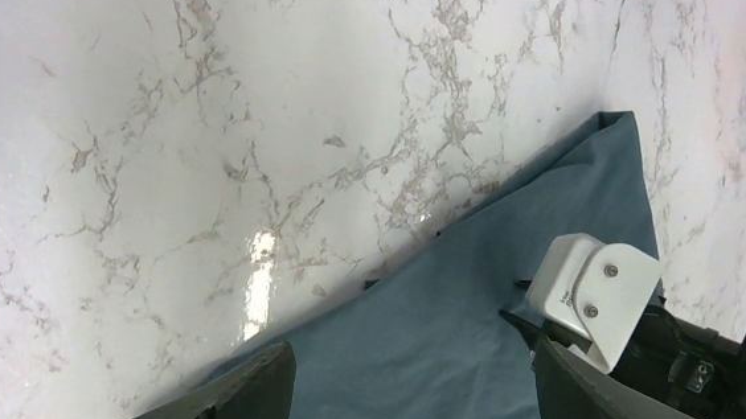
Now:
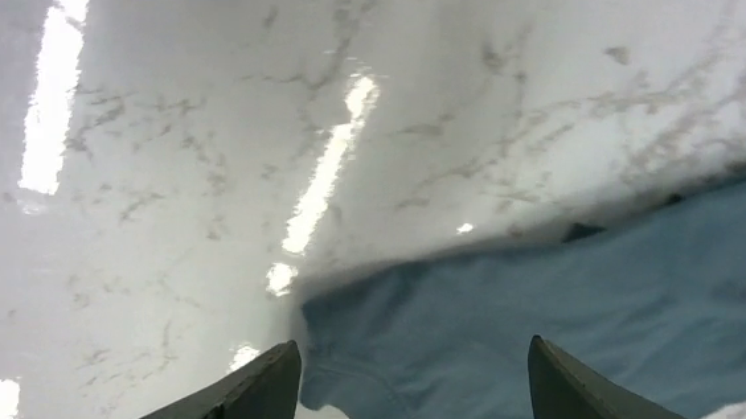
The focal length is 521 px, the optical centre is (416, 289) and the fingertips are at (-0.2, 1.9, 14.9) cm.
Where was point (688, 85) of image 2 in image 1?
[404, 145]
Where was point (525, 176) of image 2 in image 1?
[305, 246]
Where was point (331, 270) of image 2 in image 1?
[171, 368]
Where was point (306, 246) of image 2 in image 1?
[140, 355]
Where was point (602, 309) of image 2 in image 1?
[420, 339]
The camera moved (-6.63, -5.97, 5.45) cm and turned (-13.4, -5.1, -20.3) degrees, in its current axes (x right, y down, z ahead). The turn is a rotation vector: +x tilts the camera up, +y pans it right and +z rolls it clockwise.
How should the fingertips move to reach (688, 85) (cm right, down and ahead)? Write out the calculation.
In image 1: (404, 145)
Lens distortion: small
With the camera's turn undone = (404, 145) rotated by (13.4, 5.1, 20.3) degrees = (530, 17)
Shift in x = 530 - 688 = -158 px
Pixels from centre = 530 - 416 = 114 px
Depth = (focal length × move right - pixels from centre × move ahead) / shift = (521 × (-6.63) - 114 × 5.45) / (-158) = (-3454.23 - 621.3) / (-158) = -4075.53 / (-158) = 25.8 cm
Right of the camera ≈ 13.7 cm
Down from the camera ≈ -10.2 cm
From the fingertips = (right, down, depth) - fingertips = (13.7, -10.2, 25.8) - (-0.2, 1.9, 14.9) = (13.9, -12.1, 10.9) cm
Between the fingers? no
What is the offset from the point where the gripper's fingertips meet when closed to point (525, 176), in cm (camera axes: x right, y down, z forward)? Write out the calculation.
In image 1: (305, 246)
Lens distortion: small
With the camera's turn undone = (305, 246) rotated by (13.4, 5.1, 20.3) degrees = (392, 93)
Shift in x = 392 - 525 = -133 px
Pixels from centre = 392 - 416 = -24 px
Depth = (focal length × move right - pixels from centre × move ahead) / shift = (521 × (-6.63) - (-24) × 5.45) / (-133) = (-3454.23 - (-130.8)) / (-133) = -3323.43 / (-133) = 25.0 cm
Right of the camera = (x - centre x) × depth / focal length = (525 - 416) × 25.0 / 521 = 5.2 cm
Down from the camera = (y - centre y) × depth / focal length = (176 - 289) × 25.0 / 521 = -5.4 cm
From the fingertips = (right, down, depth) - fingertips = (5.2, -5.4, 25.0) - (-0.2, 1.9, 14.9) = (5.4, -7.3, 10.1) cm
Between the fingers? no
